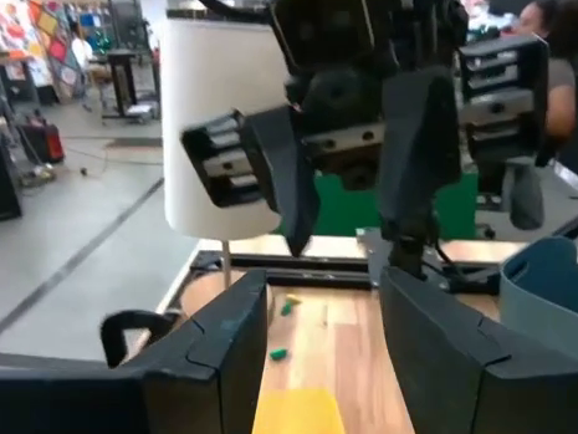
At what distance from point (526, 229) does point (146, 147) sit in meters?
4.061

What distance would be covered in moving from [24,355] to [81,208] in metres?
1.713

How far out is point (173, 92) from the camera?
1.462ft

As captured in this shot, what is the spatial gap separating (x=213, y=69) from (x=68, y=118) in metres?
6.079

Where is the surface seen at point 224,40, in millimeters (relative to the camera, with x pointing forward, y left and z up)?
(403, 65, 177)

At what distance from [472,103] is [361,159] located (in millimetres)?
63

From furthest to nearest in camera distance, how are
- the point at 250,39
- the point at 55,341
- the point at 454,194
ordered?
the point at 55,341
the point at 454,194
the point at 250,39

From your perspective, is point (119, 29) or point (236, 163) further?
point (119, 29)

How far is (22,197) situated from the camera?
11.367ft

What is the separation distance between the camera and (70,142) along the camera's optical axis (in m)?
4.819

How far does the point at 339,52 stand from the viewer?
0.682 feet

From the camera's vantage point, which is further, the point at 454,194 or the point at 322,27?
the point at 454,194

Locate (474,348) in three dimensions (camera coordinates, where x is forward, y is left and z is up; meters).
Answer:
(0.064, -0.030, -0.021)

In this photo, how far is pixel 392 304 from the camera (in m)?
0.094

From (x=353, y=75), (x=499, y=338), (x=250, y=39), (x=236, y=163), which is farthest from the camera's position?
(x=250, y=39)

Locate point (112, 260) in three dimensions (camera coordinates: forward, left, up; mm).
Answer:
(2489, 1093, -269)

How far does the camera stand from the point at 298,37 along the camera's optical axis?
0.203 metres

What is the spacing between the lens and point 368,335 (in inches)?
23.17

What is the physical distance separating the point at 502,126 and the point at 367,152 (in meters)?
0.068

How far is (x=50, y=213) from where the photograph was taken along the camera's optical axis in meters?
3.164

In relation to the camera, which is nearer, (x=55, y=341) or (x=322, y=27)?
(x=322, y=27)

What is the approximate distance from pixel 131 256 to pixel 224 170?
8.189 feet

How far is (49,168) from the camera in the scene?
3864mm
